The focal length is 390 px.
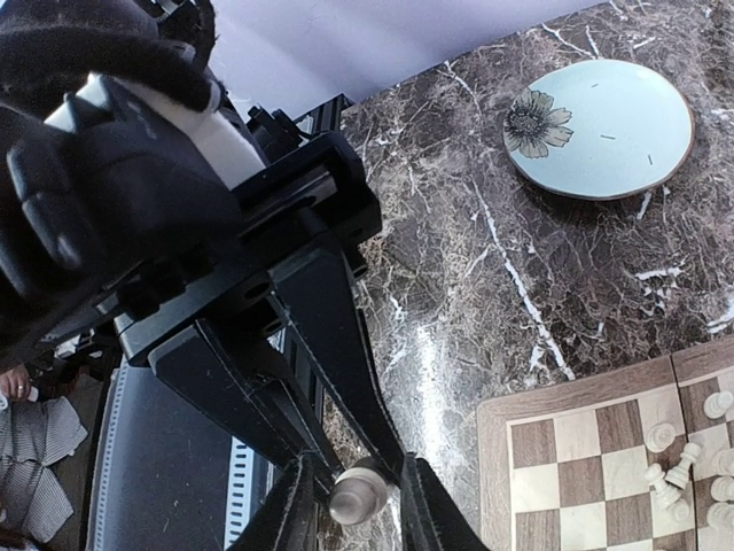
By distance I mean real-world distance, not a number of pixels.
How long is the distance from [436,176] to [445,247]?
0.098m

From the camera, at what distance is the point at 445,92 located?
0.490 meters

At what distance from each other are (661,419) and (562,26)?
0.512m

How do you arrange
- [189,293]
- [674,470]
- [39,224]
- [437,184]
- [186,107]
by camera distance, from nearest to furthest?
[39,224] → [186,107] → [189,293] → [674,470] → [437,184]

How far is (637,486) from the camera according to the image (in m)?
0.174

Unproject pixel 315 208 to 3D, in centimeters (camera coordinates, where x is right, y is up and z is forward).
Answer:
(-1.2, 2.1, 12.0)

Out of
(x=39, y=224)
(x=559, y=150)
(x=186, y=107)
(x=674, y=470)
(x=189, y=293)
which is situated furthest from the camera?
(x=559, y=150)

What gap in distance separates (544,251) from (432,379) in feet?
0.476

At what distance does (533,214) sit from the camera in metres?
0.335

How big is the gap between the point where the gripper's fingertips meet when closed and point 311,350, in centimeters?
3.6

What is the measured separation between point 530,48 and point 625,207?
0.294m

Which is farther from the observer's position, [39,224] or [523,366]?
[523,366]

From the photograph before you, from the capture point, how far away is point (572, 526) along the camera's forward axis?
18.5cm

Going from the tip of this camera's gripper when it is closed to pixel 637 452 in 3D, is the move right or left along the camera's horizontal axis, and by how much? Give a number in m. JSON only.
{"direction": "right", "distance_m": 0.174}

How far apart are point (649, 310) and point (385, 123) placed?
1.372 ft

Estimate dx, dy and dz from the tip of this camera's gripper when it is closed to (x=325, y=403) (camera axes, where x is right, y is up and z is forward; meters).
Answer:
(-0.030, -0.071, 0.274)

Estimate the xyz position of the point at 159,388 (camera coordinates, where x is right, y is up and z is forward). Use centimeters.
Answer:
(-29.9, -17.1, 53.4)

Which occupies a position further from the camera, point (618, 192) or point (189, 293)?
point (618, 192)

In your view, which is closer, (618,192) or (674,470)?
(674,470)

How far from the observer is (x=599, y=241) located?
28.6 centimetres

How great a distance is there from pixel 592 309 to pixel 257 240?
0.268m

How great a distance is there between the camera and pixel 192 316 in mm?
99

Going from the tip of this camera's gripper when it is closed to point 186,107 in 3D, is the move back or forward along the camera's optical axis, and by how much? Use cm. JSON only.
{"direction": "back", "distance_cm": 3.2}

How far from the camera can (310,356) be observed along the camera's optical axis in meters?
0.104

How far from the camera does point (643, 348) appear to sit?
0.755 feet

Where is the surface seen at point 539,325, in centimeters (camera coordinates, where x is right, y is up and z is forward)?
(14.5, -3.9, 28.8)

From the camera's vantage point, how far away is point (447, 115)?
18.23 inches
